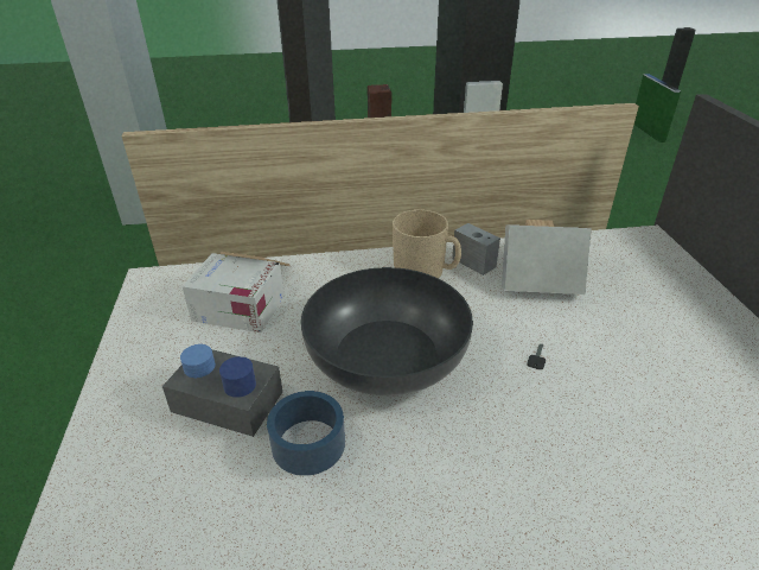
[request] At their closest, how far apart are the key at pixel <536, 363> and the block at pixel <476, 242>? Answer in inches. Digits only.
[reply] 7.7
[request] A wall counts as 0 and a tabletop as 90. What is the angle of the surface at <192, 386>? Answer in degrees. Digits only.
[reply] 90
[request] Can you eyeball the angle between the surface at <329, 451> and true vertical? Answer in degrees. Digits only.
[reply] 0
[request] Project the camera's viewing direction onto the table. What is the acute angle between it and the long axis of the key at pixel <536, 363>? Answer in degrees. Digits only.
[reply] 24
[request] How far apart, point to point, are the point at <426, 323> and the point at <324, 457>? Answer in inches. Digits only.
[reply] 11.7
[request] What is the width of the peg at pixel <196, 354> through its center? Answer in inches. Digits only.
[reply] 1.6
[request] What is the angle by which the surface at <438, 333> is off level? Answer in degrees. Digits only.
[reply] 35
